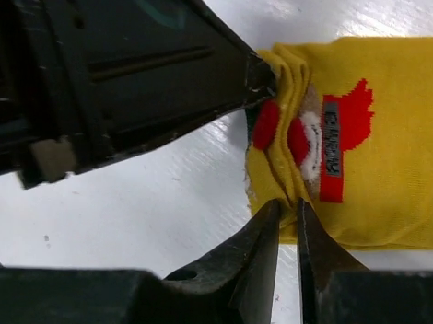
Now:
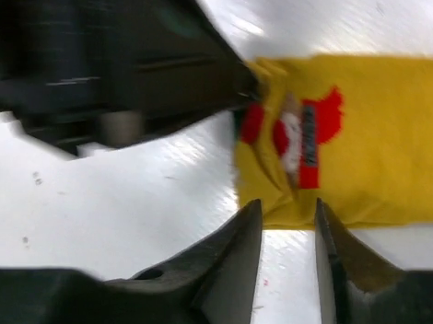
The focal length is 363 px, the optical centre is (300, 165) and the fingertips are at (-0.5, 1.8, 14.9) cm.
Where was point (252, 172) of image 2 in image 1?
[265, 182]
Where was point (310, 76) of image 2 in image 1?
[334, 67]
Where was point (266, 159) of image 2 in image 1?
[281, 168]
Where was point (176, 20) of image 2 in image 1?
[162, 8]
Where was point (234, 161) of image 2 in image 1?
[245, 167]
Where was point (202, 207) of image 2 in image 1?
[211, 213]
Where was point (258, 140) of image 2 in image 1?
[272, 144]
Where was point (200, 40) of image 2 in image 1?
[196, 30]
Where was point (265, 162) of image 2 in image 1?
[279, 172]
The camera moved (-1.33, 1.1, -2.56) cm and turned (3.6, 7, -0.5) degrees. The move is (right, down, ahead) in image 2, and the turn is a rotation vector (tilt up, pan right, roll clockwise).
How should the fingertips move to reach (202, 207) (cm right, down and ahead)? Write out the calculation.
Same point in image 1: (211, 213)
Lens distortion: small
Corrected for the turn = (211, 213) rotated by (-3.6, -7, 0.5) degrees = (160, 238)
Disparity in x = 160 − 202 = -42 px
Pixels from centre = 160 − 300 = -140 px
Depth = (focal length × move right − pixels from centre × move ahead) ÷ disparity = (363 × (-1.33) − (-140) × (-2.56)) ÷ (-42) = (-482.79 − 358.4) ÷ (-42) = -841.19 ÷ (-42) = 20.0 cm
Right of the camera = (x − centre x) × depth ÷ focal length = (202 − 300) × 20.0 ÷ 363 = -5.4 cm
Down from the camera = (y − centre y) × depth ÷ focal length = (207 − 165) × 20.0 ÷ 363 = 2.3 cm
From the fingertips = (right, down, depth) − fingertips = (-5.4, 2.3, 20.0) − (-0.5, 1.8, 14.9) = (-4.9, 0.5, 5.1) cm
Between the fingers? no
